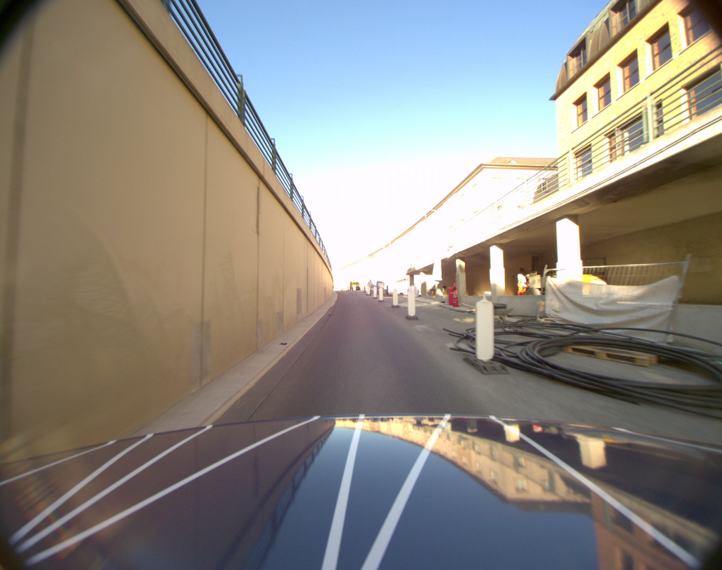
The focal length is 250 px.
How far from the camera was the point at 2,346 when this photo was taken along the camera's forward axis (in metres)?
1.62

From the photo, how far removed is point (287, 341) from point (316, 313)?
6.43 m

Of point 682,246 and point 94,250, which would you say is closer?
point 94,250

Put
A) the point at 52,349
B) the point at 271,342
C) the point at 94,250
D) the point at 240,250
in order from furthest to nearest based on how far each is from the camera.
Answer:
the point at 271,342 > the point at 240,250 > the point at 94,250 > the point at 52,349

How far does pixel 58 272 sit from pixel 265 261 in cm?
426

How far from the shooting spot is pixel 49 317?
1.87m

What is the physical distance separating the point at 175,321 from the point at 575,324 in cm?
961

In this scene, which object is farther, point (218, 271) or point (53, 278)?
point (218, 271)

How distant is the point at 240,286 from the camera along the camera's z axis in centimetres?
486

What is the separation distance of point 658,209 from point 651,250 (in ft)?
11.6

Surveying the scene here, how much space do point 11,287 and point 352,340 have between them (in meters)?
6.40

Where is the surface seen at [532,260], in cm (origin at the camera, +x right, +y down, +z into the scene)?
(1144, -186, 1703)

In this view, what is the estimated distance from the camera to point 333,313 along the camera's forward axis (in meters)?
14.5

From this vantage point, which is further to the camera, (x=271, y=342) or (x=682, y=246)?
(x=682, y=246)

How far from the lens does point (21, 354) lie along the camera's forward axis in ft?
5.62

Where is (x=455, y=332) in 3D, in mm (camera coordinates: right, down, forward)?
(3043, 1458, 8316)

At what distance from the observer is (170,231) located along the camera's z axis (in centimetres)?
308

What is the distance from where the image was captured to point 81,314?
2.08 meters

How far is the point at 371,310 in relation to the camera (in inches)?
617

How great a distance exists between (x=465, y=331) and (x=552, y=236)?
20.8ft

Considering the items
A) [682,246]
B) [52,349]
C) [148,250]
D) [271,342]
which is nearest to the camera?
[52,349]

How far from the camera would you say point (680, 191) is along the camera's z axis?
6.24 m

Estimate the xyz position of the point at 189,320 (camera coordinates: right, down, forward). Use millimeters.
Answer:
(-2324, 441, 3412)
